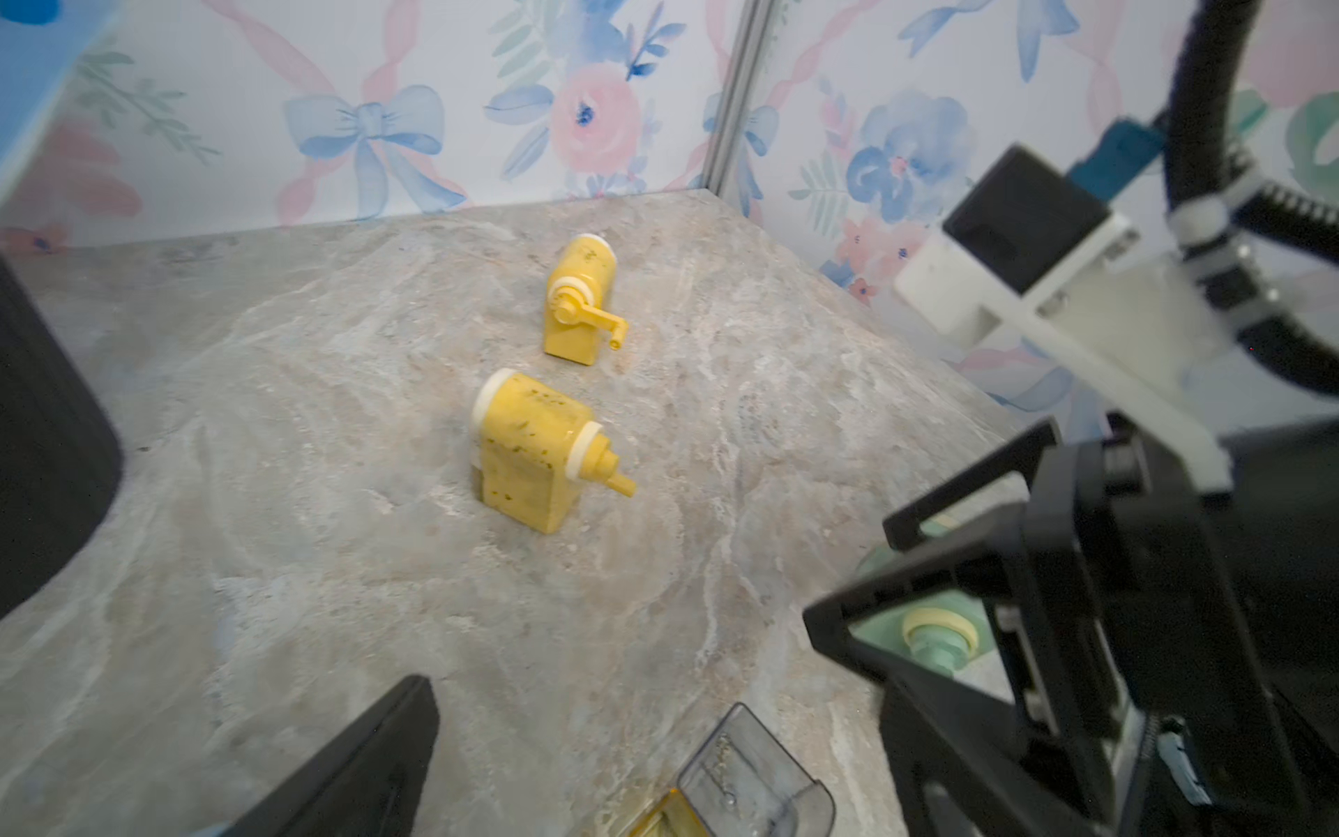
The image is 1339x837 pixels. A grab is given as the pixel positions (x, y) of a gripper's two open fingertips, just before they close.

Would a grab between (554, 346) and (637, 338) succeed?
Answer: No

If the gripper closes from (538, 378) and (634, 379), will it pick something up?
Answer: No

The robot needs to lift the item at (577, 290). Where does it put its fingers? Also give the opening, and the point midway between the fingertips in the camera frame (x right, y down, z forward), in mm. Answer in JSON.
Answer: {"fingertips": [[533, 303], [621, 308]], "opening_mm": 71, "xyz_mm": [-66, -91, 380]}

